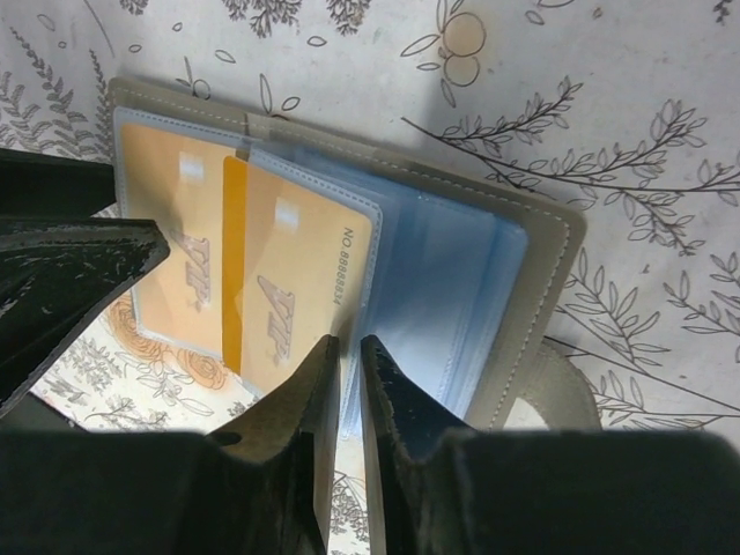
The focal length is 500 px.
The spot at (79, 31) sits 17.2 centimeters from the camera.
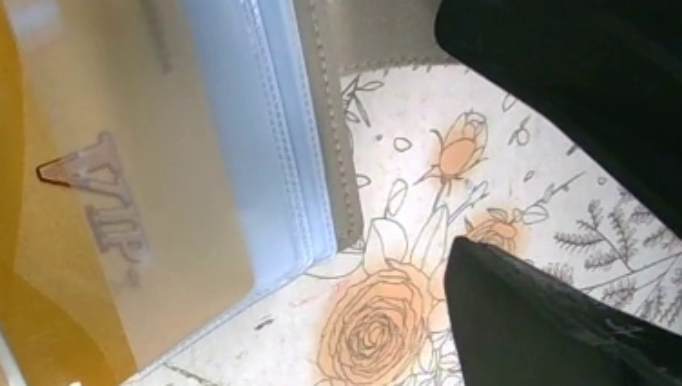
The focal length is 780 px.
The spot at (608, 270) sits 28.1 centimeters from the camera.
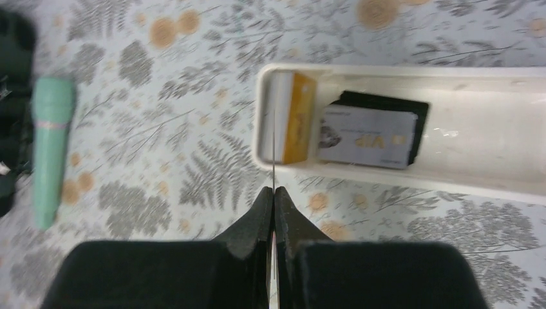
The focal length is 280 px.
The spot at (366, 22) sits 28.4 centimeters from the camera.
